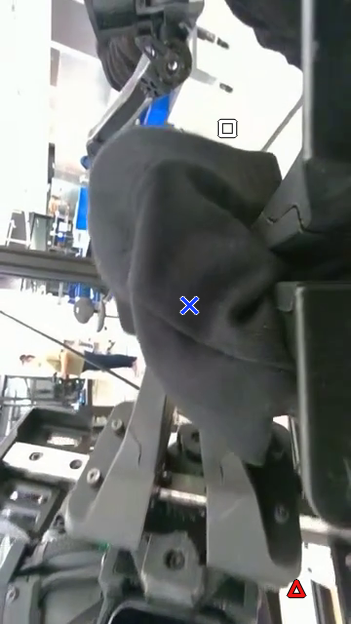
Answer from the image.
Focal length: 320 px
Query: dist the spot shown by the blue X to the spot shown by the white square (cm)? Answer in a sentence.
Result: The straight-line distance between the spot shown by the blue X and the spot shown by the white square is 359.7cm.
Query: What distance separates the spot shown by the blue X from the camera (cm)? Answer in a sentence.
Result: The spot shown by the blue X lies at roughly 7.8cm from the camera.
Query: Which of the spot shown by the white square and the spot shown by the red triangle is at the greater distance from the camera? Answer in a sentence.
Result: Between the spot shown by the white square and the spot shown by the red triangle, the one lying at greater depth is the spot shown by the white square.
